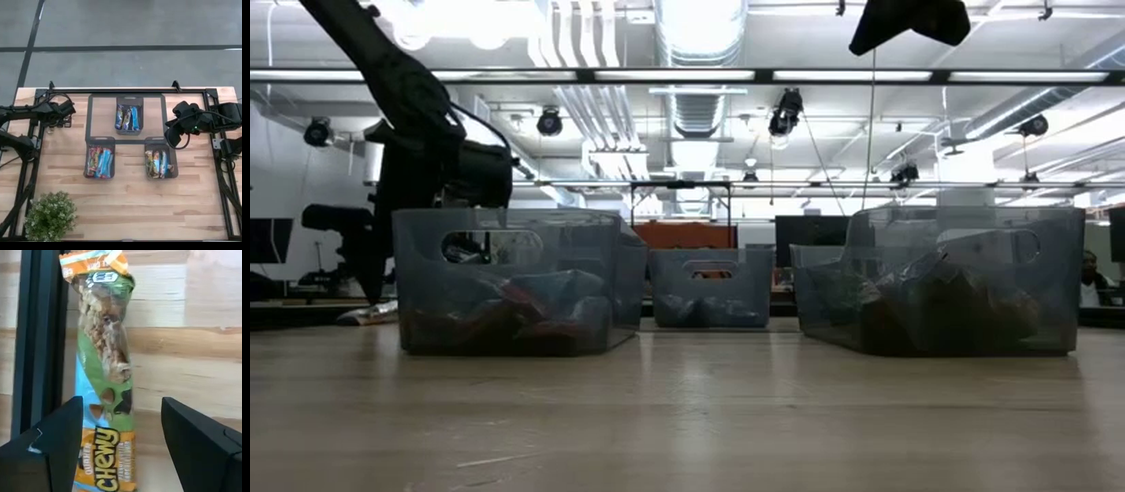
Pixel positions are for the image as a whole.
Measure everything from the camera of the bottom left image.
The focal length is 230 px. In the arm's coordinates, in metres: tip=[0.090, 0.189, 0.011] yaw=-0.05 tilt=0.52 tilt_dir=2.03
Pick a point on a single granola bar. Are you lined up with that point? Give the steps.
Single granola bar: at (103, 349)
Spot straight below the gripper: (122, 406)
Offset right in the image ≈ -0.007 m
Offset up in the image ≈ 0.027 m
Image right, in the arm's axes = (cos(yaw), sin(yaw)) = (cos(-0.05), sin(-0.05)) = (0.999, -0.050)
Image up, in the arm's axes = (-sin(yaw), cos(yaw)) = (0.050, 0.999)
Move = offset right * image right + offset up * image up = -0.007 * (0.999, -0.050) + 0.027 * (0.050, 0.999) = (-0.006, 0.027) m
New position = tip + move = (0.090, 0.189) + (-0.006, 0.027) = (0.084, 0.216) m
Length of the move = sqrt((-0.006)^2 + 0.027^2) = 0.028 m
Lined up (within 0.02 m)? 0.028 >= 0.02, so no
